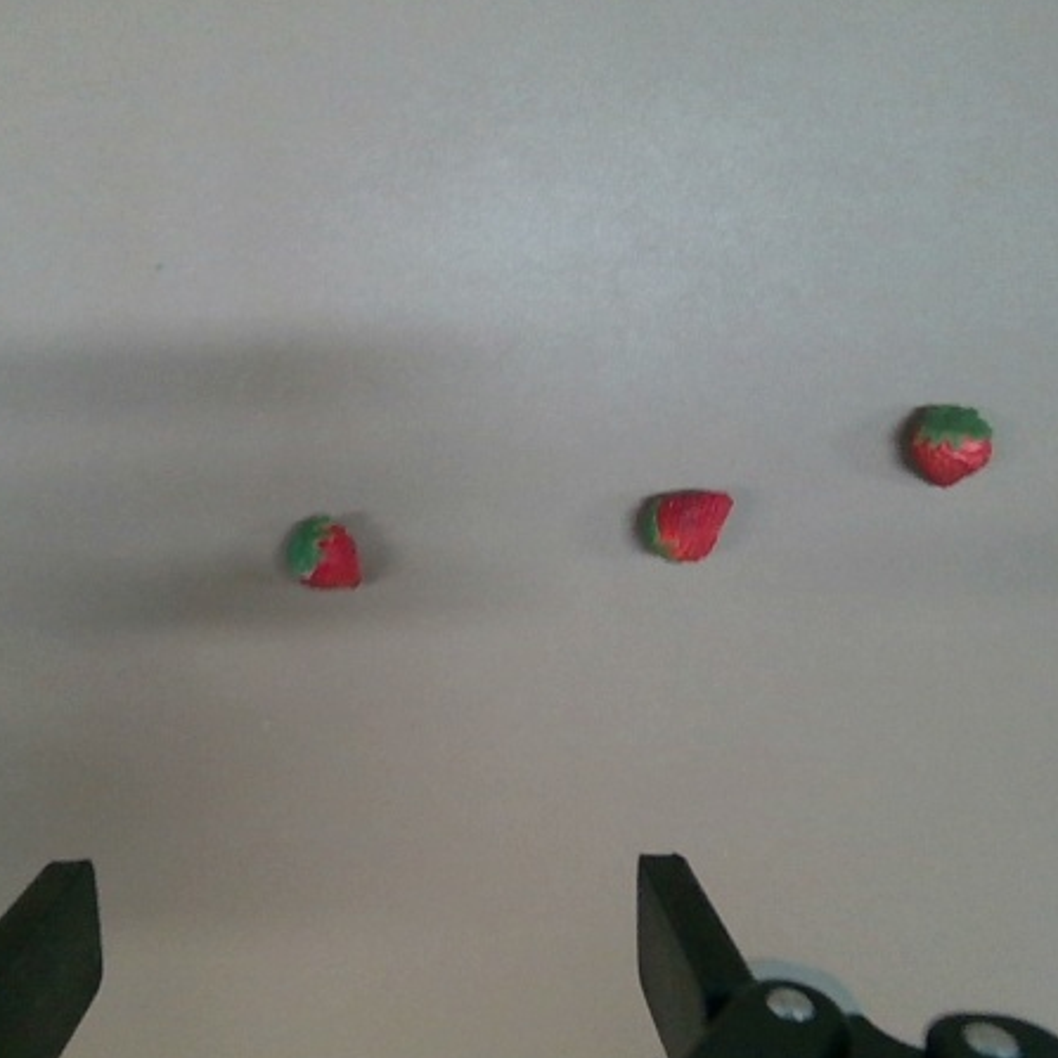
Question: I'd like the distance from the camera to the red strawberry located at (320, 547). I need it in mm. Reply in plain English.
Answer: Somewhere near 402 millimeters.

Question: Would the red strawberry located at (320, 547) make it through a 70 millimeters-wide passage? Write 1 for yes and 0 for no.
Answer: 1

